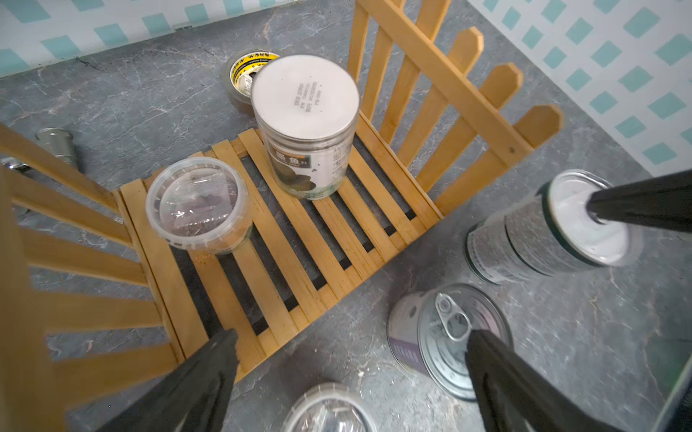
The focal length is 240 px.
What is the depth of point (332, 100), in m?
0.19
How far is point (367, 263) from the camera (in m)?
0.25
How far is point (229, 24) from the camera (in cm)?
37.7
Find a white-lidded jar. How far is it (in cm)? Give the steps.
Position in the image: (198, 198)
Edge pixels: (194, 250), (206, 157)
Apparent span = sqrt((206 - 194)^2 + (250 - 157)^2) = 94 px
Real span: about 6.9 cm
Distance = focal length * real span / apparent span = 240 * 6.9 / 94 = 17.6 cm
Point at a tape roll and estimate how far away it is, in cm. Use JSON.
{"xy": [241, 68], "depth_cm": 33.1}
